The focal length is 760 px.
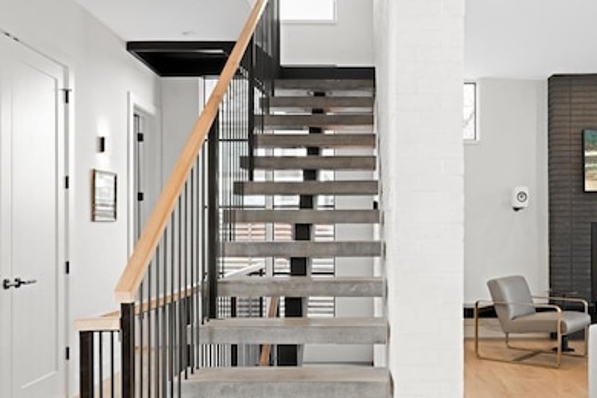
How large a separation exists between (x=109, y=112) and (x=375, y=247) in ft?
11.2

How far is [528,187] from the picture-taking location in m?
9.33

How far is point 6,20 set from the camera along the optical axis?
5104 mm

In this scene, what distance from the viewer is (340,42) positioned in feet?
27.6

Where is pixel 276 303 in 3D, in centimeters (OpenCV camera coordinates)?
(-14, 70, 507)

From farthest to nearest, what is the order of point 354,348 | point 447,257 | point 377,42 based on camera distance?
point 354,348 → point 377,42 → point 447,257

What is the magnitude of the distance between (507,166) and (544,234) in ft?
3.20

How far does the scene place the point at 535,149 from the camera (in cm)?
937

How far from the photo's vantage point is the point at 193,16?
20.7ft

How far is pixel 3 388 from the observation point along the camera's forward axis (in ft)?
16.5

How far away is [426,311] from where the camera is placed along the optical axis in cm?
353

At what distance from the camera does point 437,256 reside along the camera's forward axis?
3.54 m

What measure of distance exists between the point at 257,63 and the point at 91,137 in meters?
1.65

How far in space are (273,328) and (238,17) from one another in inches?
130

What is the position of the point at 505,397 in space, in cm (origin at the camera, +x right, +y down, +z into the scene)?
(165, 158, 592)

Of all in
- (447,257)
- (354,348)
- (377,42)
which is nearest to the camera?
(447,257)

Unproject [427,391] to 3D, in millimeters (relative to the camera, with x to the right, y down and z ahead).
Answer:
(604, 898, 3507)

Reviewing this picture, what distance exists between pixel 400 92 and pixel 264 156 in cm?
201

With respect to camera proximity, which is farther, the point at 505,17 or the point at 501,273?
the point at 501,273

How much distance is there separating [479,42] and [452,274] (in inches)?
190

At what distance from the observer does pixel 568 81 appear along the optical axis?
9.12m

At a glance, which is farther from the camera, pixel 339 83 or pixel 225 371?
pixel 339 83

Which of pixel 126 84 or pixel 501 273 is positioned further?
pixel 501 273
